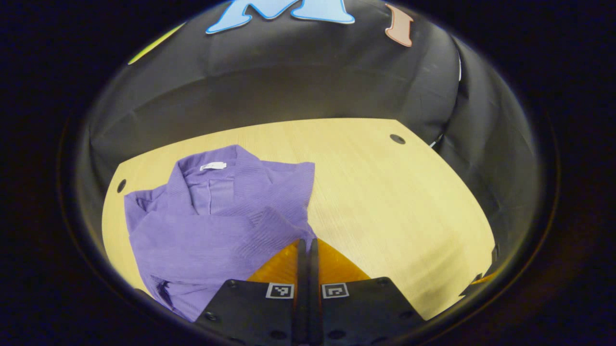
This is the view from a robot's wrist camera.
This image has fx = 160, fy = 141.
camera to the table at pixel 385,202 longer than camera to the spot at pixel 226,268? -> Yes.
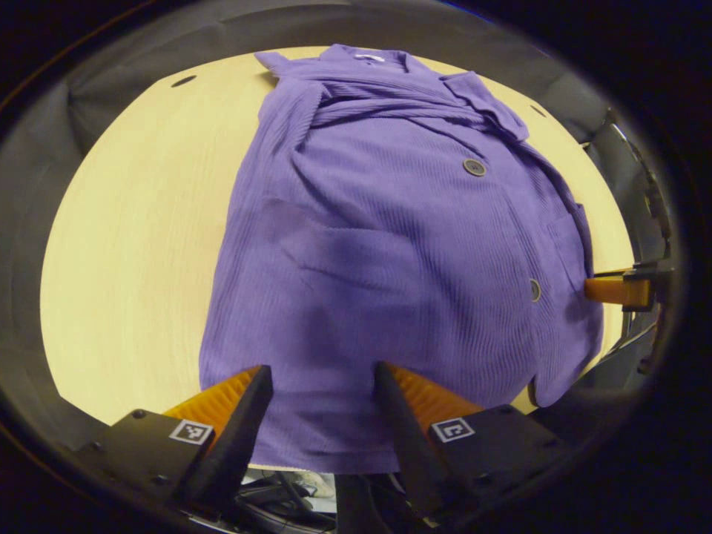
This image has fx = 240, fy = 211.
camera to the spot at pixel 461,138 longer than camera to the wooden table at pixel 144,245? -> Yes.
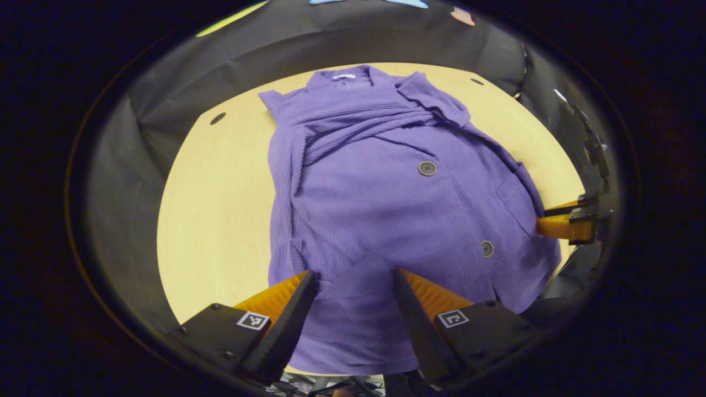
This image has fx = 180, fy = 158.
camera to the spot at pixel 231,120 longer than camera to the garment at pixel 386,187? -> Yes.
